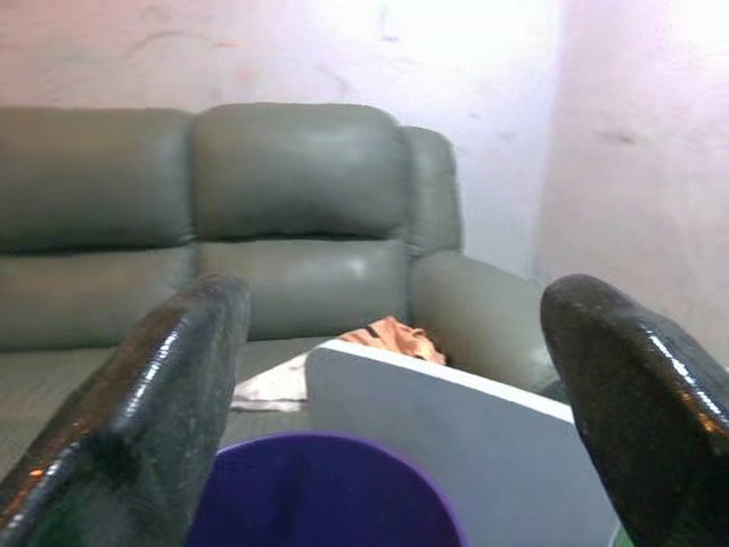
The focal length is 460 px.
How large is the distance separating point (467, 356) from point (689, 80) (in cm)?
70.4

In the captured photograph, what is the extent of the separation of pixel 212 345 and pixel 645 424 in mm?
67

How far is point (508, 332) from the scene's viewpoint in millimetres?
811

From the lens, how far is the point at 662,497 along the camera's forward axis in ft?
0.214

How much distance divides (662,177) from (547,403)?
751mm

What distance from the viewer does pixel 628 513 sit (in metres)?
0.074

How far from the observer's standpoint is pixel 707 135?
0.876m

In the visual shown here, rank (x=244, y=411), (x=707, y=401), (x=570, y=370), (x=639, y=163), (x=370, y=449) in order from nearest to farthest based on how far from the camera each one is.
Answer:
(x=707, y=401) → (x=570, y=370) → (x=370, y=449) → (x=244, y=411) → (x=639, y=163)

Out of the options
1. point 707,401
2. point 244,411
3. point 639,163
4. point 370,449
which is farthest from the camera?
point 639,163

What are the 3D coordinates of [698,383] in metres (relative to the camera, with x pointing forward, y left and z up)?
(0.061, -0.044, -0.015)

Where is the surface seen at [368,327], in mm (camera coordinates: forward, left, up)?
(1005, -7, -126)

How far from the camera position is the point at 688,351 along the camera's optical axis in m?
0.066

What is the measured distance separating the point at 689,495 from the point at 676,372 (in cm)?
1.6

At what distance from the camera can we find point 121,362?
63 millimetres

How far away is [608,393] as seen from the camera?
0.249 ft

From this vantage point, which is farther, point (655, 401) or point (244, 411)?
point (244, 411)

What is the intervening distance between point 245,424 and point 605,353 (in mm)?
766

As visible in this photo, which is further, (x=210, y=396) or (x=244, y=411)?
(x=244, y=411)

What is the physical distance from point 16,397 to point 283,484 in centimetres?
61.6

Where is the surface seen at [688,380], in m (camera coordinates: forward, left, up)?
(0.062, -0.043, -0.015)

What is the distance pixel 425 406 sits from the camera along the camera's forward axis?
1.717ft

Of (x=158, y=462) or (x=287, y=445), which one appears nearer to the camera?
(x=158, y=462)

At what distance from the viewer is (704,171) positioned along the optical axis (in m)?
0.880
